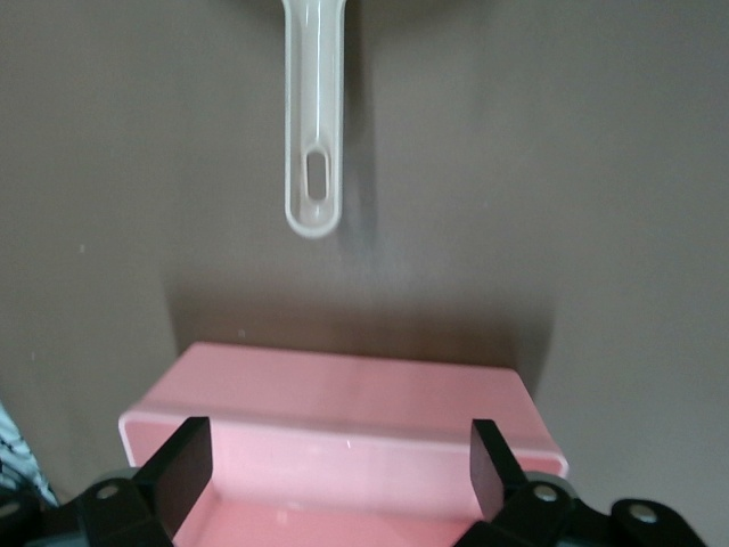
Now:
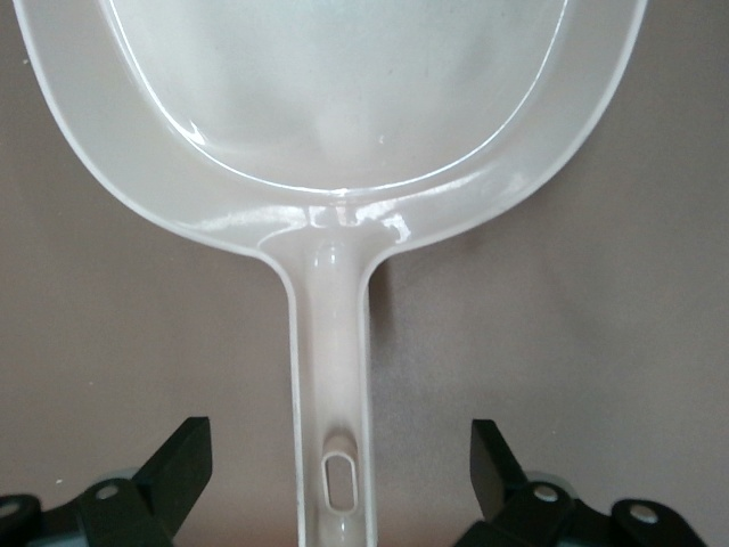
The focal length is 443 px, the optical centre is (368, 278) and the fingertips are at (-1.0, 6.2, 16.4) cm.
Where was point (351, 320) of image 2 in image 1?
[331, 38]
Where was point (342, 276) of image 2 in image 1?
[325, 5]
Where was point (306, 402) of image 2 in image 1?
[295, 112]
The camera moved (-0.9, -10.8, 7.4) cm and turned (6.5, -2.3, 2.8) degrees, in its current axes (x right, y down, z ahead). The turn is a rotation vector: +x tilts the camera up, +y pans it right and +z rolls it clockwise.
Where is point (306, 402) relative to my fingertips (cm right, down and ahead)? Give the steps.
Same point in image 1: (295, 112)
Lens distortion: small
Without the rotation = (295, 112) rotated by (-6.5, 2.3, -2.8) degrees = (309, 171)
Disparity in y = 171 - 402 = -231 px
Pixels from centre = 171 - 278 = -107 px
Depth = (focal length * move down - pixels from centre * move ahead) / disparity = (443 * (-10.8) - (-107) * 7.4) / (-231) = (-4784.4 - (-791.8)) / (-231) = -3992.6 / (-231) = 17.3 cm
Right of the camera = (x - centre x) * depth / focal length = (306 - 368) * 17.3 / 443 = -2.4 cm
Down from the camera = (y - centre y) * depth / focal length = (402 - 278) * 17.3 / 443 = 4.8 cm
From the fingertips = (right, down, depth) - fingertips = (-2.4, 4.8, 17.3) - (-1.0, 6.2, 16.4) = (-1.4, -1.4, 0.9) cm
If I closed now, would that point be between the fingertips? maybe
